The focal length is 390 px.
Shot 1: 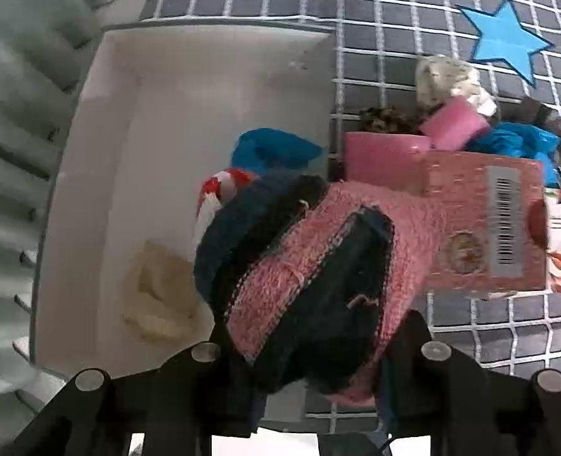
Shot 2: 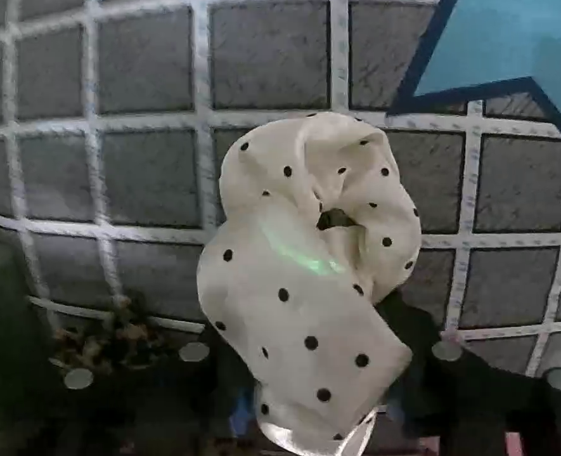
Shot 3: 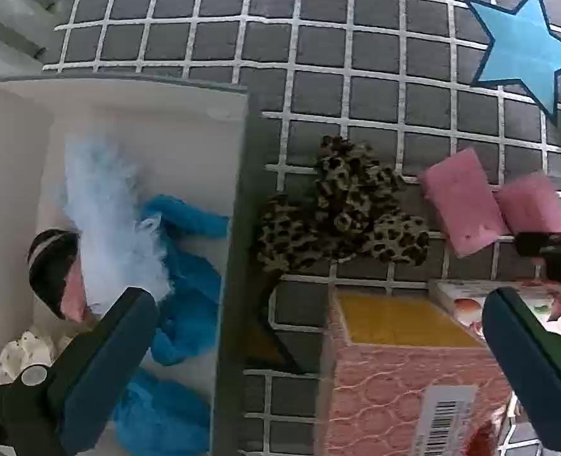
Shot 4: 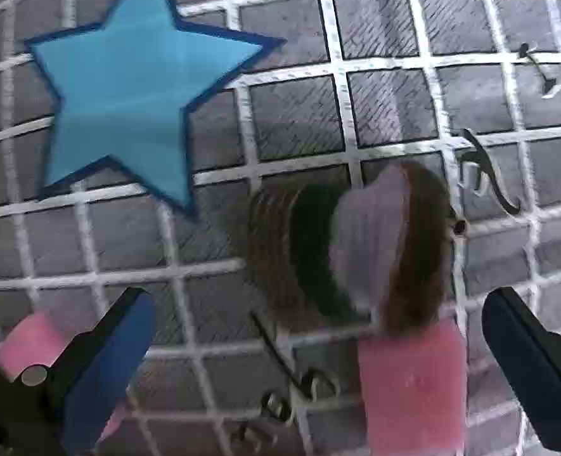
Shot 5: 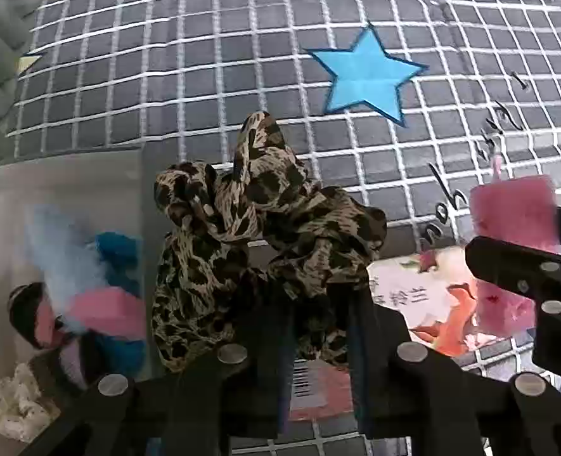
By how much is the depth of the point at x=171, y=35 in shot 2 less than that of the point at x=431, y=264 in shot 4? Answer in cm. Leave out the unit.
4.1
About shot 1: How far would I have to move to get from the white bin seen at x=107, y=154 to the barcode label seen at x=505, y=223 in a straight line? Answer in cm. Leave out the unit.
33.0
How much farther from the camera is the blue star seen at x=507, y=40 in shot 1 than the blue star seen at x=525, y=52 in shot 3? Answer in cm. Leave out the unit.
10.2
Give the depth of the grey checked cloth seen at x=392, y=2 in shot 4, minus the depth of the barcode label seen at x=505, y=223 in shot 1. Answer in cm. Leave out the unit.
-3.7
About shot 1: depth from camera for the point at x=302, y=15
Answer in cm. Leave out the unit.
37.8
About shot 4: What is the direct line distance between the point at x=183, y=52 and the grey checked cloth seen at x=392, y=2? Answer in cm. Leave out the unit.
9.9
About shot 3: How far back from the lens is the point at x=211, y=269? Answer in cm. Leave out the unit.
28.0
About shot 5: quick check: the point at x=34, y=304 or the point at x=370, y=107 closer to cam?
point at x=34, y=304
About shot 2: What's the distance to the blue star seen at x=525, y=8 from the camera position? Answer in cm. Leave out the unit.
5.8
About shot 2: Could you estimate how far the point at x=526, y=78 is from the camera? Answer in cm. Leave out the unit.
6.3
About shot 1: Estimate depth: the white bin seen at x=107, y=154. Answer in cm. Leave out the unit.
33.7
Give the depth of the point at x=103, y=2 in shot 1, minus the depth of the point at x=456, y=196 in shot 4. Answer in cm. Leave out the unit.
85.1
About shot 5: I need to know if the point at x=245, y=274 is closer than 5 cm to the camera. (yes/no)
no
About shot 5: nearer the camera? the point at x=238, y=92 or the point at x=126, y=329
point at x=126, y=329
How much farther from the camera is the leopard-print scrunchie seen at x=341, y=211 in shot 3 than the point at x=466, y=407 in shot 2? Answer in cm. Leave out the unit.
18.0
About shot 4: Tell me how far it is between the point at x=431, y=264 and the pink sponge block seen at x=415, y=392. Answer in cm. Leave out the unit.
7.6
